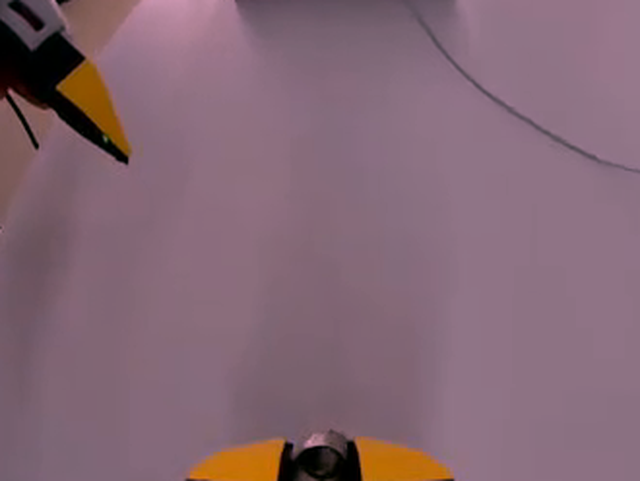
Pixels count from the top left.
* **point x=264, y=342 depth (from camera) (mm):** 192
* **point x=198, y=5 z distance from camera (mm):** 346
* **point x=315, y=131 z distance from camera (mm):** 250
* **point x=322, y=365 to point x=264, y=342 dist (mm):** 31
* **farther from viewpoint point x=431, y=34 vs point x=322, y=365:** point x=431, y=34
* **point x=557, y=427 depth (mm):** 159
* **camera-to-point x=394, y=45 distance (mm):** 286
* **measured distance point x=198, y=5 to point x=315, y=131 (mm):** 226
